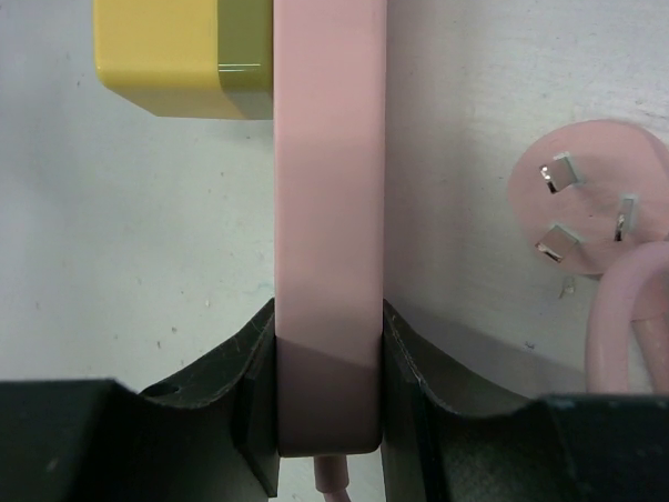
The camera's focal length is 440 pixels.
1. Which one is more in the foreground, the spot at pixel (x=282, y=413) or the spot at pixel (x=448, y=148)?
The spot at pixel (x=282, y=413).
2. So how far away from us is the spot at pixel (x=529, y=382) in this picture?
0.128 m.
3. Give me the depth of the spot at pixel (x=386, y=367).
0.110 m.
4. Which one is less deep in the scene, the spot at pixel (x=541, y=263) or the spot at pixel (x=24, y=324)?
The spot at pixel (x=541, y=263).
5. Is distance camera to the spot at pixel (x=466, y=280) smaller than 0.1 m? Write 1 for yes and 0 for no.
0
